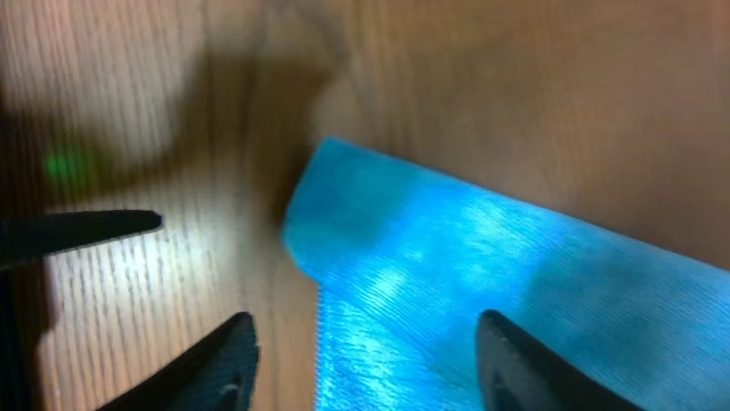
1. Quick one: depth of the point at (x=382, y=250)? Give it in cm. Roughly is fine. Don't use digits.
nineteen centimetres
2. Less than 9.1 centimetres from the camera: is that where the point at (x=173, y=117) is? (Y/N)
N
3. The point at (x=494, y=73) is how far from the camera? Give it in cm. Roughly is fine. Don't use digits.
nineteen centimetres
4. I want to know how far the point at (x=219, y=301) is from the camera. Give it in cm. Roughly is fine. Don't use digits.
nineteen centimetres
5. At what distance from the camera does the point at (x=329, y=271) appear? Give it in cm. Roughly is fine. Don't use digits.
nineteen centimetres
6. Give me the range from the camera to the point at (x=31, y=62). Give it in cm. Roughly is fine. Don't use digits.
twenty centimetres
7. Along the viewing direction, how far away is the point at (x=257, y=59)? Give it in cm. Roughly is fine. Don't use digits.
twenty centimetres
